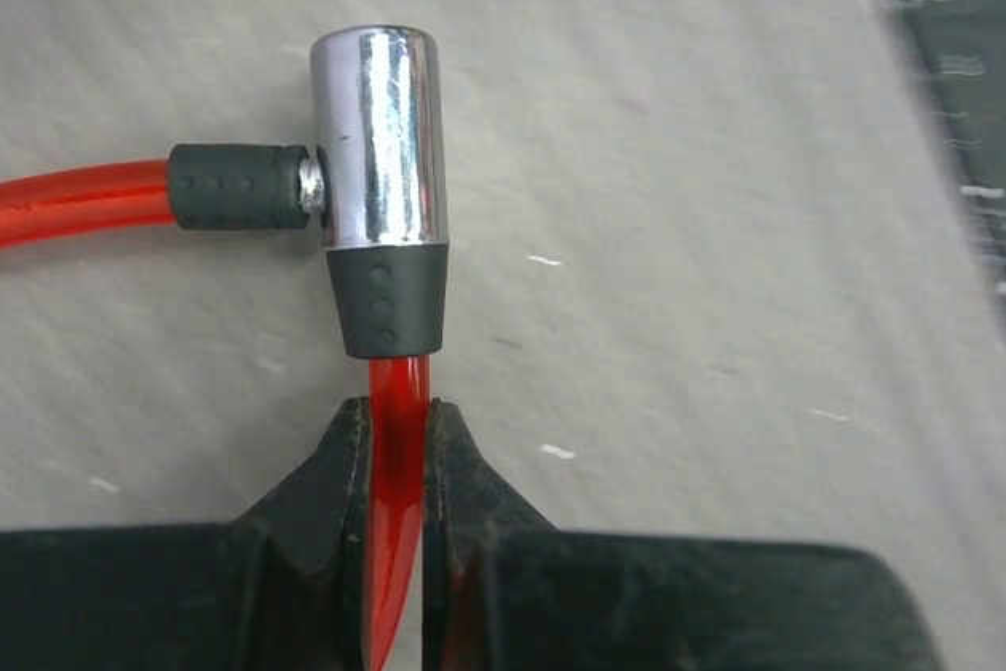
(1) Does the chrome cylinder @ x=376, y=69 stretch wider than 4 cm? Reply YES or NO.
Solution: NO
